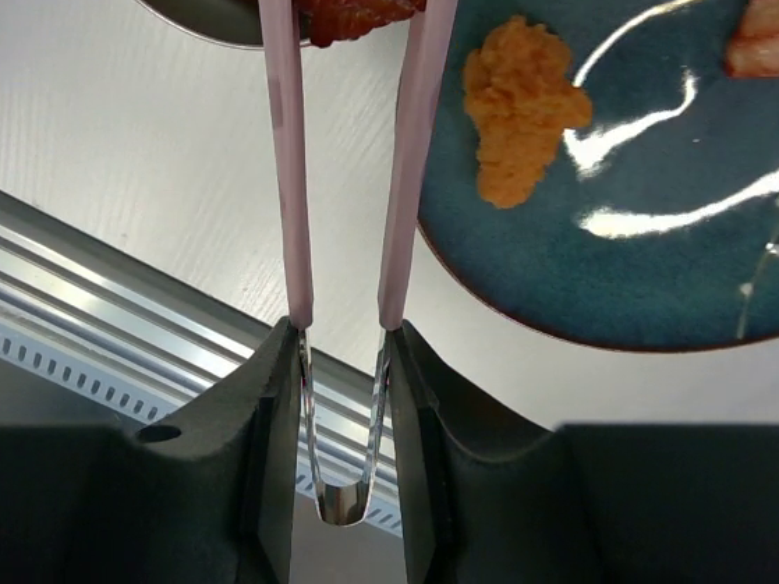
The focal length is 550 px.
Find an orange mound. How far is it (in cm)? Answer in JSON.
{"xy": [521, 102], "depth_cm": 16.5}
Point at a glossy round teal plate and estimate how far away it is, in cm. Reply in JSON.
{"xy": [651, 239], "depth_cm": 23.3}
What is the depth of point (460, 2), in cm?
17.6
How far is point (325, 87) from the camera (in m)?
0.23
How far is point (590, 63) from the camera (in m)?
0.20
